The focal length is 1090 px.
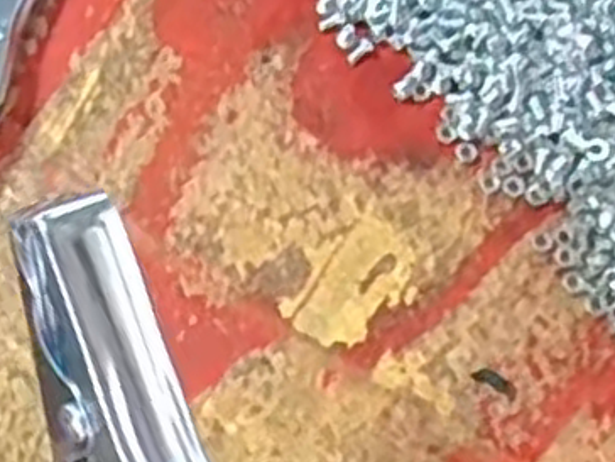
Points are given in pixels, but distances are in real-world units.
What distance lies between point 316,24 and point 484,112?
7.5cm

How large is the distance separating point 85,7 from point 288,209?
12.0cm

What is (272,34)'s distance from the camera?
1.433ft

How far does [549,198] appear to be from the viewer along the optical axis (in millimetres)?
415

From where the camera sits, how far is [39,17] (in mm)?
433

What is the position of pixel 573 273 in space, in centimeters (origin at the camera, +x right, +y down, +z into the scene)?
(9.5, 1.5, 40.7)

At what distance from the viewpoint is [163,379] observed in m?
0.225

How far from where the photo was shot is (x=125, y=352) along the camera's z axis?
0.728ft

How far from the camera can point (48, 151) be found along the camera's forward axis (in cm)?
41.8

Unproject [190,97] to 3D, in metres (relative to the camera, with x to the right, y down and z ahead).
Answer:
(-0.046, -0.052, 0.427)

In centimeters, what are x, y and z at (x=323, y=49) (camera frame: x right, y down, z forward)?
(0.6, -7.2, 43.3)

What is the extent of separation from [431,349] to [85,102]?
0.532ft

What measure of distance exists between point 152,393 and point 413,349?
0.189 metres

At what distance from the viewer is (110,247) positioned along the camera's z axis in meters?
0.224

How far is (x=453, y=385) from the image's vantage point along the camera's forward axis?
395mm

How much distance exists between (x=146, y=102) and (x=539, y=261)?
0.524 feet

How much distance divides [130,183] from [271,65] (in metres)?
0.073

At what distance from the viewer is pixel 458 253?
1.346ft
